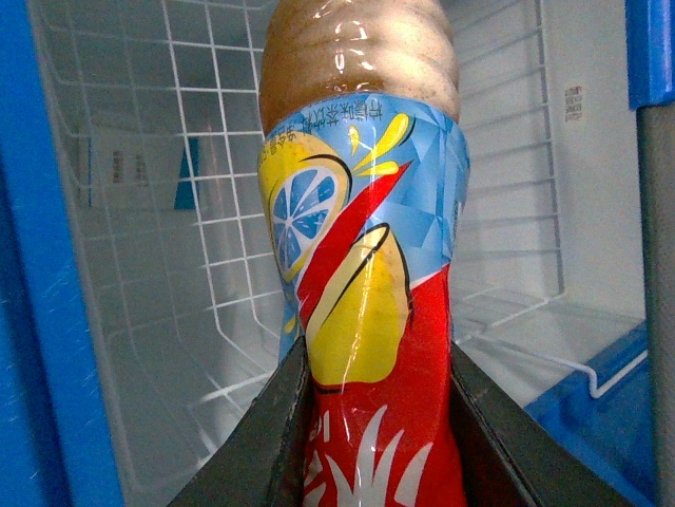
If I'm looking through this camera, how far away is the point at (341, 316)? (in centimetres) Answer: Its depth is about 7.9 cm.
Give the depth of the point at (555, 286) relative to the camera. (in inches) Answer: It's roughly 19.3 in from the lens.
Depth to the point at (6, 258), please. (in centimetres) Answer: 10.6 cm from the camera.
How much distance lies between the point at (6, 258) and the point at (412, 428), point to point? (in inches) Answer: It comes to 4.2 in.
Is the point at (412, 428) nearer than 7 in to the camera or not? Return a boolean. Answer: True
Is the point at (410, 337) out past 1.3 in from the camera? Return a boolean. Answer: True
